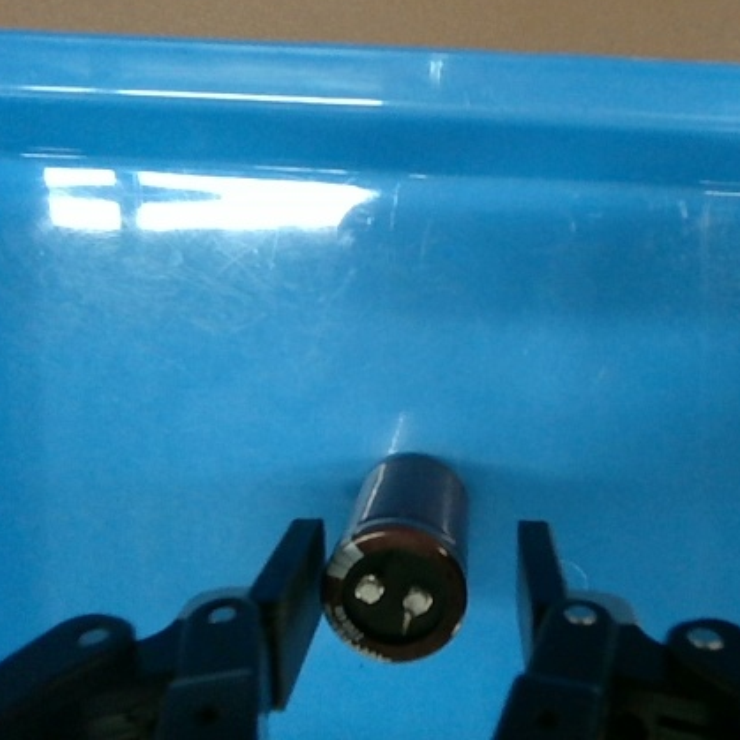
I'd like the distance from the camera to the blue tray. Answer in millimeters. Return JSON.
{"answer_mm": 177}
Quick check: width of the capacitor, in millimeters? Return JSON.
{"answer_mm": 27}
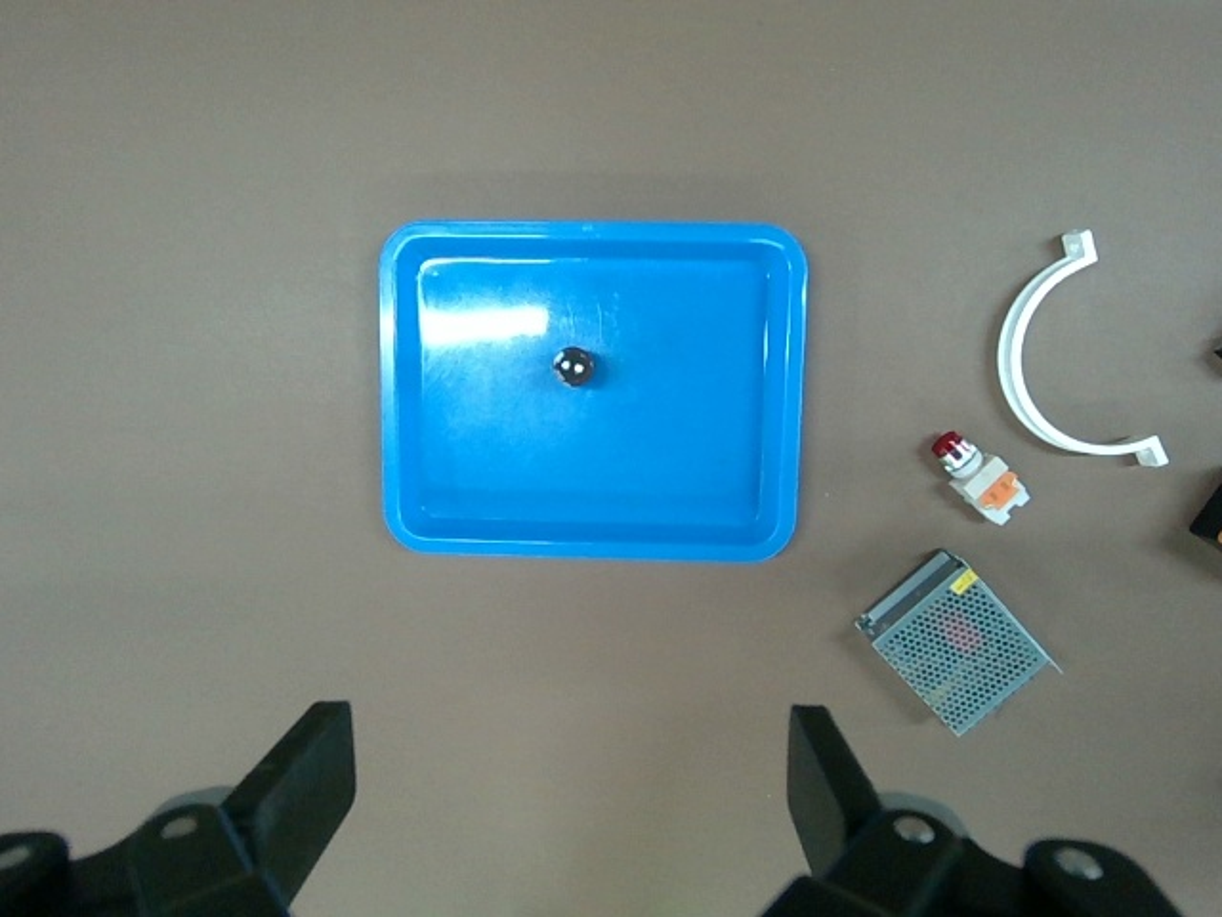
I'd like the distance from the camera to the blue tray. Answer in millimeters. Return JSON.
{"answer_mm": 619}
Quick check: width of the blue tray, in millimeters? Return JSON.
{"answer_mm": 334}
